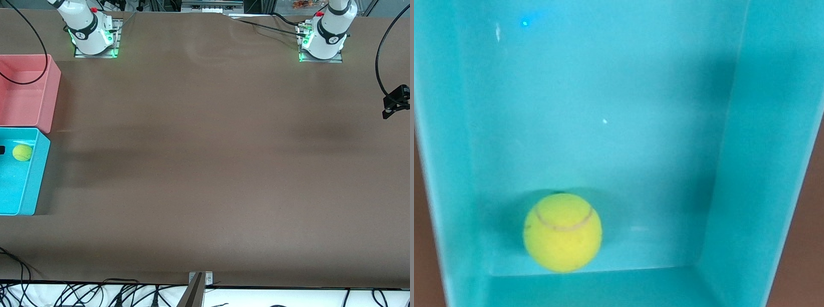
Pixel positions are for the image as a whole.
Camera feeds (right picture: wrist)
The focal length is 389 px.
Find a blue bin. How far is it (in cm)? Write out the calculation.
Pixel: (791, 157)
Endpoints: (423, 166), (806, 166)
Size in pixels = 806 - 423 = 383 px
Physical size: about 23.7 cm
Depth = focal length * physical size / size in pixels = 389 * 23.7 / 383 = 24.1 cm
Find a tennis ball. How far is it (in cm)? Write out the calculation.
Pixel: (561, 233)
Endpoints: (535, 204), (591, 260)
Size in pixels = sqrt((591 - 535)^2 + (260 - 204)^2) = 79 px
Physical size: about 6.3 cm
Depth = focal length * physical size / size in pixels = 389 * 6.3 / 79 = 31.0 cm
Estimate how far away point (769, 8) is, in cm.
26.5
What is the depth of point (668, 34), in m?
0.29
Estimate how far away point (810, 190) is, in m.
0.37
